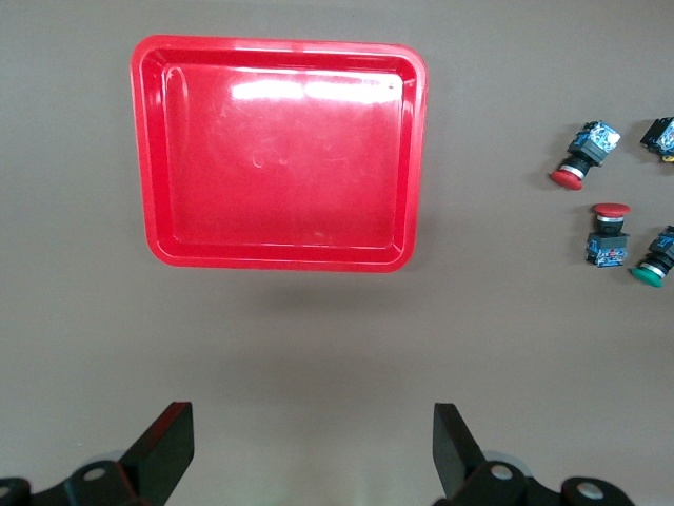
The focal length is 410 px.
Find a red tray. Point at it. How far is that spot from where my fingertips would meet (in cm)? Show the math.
Where the fingertips would meet: pixel (314, 412), depth ≈ 16.4 cm
Red tray: pixel (279, 147), depth ≈ 50.3 cm
Forward = object depth - fingertip depth = 50.3 - 16.4 = 33.9 cm
Right of the fingertips ≈ -6.4 cm
Down from the fingertips ≈ -19.8 cm
Distance = sqrt(forward^2 + right^2 + down^2) = sqrt(33.9^2 + (-6.4)^2 + (-19.8)^2) = 39.8 cm
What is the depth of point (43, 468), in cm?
64.2
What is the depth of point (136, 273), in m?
0.549
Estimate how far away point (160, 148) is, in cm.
49.2
